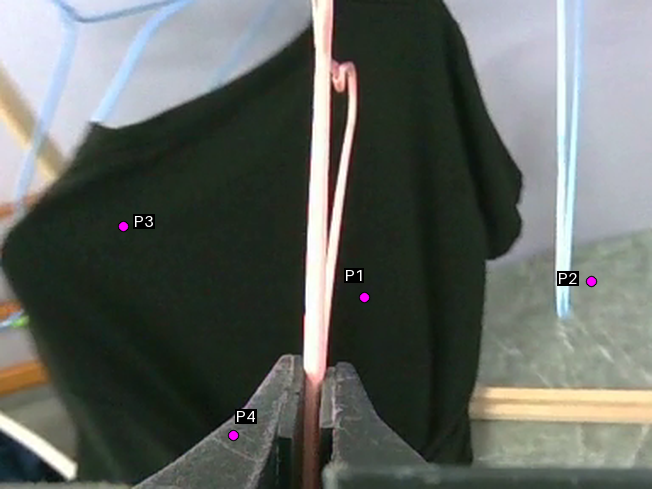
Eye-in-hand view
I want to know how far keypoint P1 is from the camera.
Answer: ~579 millimetres.
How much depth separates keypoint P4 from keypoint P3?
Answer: ~327 millimetres.
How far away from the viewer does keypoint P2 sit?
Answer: ~793 millimetres.
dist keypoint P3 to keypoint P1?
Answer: ~230 millimetres.
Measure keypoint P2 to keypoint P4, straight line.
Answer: ~772 millimetres.
